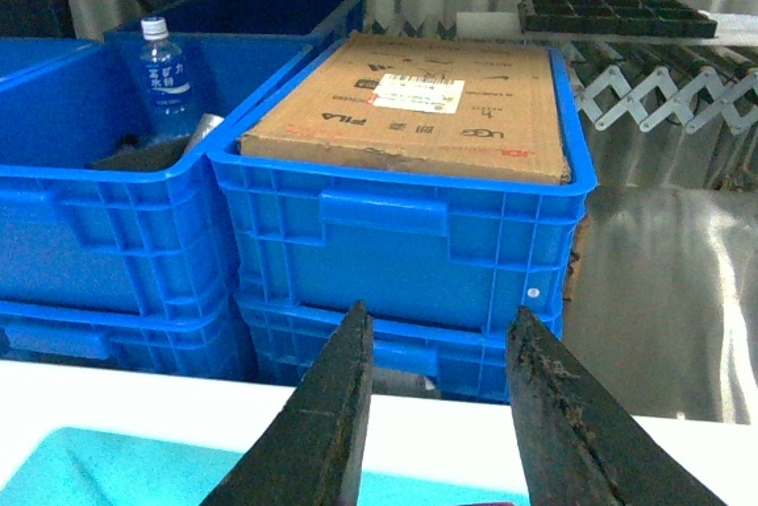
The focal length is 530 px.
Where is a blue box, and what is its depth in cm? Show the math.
Location: (450, 252)
Edges: (221, 188), (587, 193)
Size in the image = sqrt((587 - 221)**2 + (193 - 188)**2) = 366 px
Real size ~ 29.2 cm
Distance = focal length * real size / size in the image = 530 * 29.2 / 366 = 42.3 cm
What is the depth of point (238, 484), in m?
0.061
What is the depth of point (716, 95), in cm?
112.6
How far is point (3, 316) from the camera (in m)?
0.515
